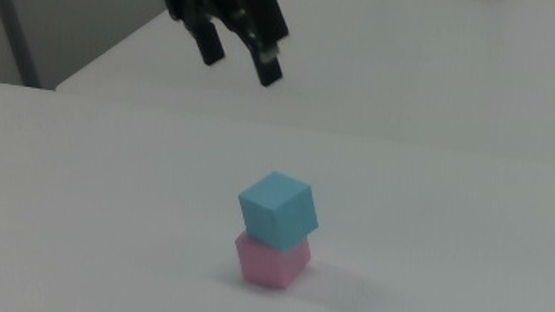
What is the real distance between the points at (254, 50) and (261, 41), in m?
0.020
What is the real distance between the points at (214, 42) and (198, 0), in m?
0.066
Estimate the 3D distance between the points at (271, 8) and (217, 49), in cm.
13.1
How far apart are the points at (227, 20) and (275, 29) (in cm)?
4.3
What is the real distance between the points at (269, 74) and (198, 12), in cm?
9.6
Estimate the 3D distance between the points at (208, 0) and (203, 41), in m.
0.087
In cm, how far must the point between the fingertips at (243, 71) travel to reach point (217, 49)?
4.6
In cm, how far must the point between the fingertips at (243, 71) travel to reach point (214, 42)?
4.8
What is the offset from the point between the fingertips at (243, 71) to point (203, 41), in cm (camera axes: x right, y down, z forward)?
-3.9, -3.0, 1.3
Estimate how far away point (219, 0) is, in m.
0.833
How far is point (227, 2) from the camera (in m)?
0.829
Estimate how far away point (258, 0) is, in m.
0.805
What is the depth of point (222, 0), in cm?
83.2
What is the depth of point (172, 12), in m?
0.913
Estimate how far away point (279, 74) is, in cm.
85.9
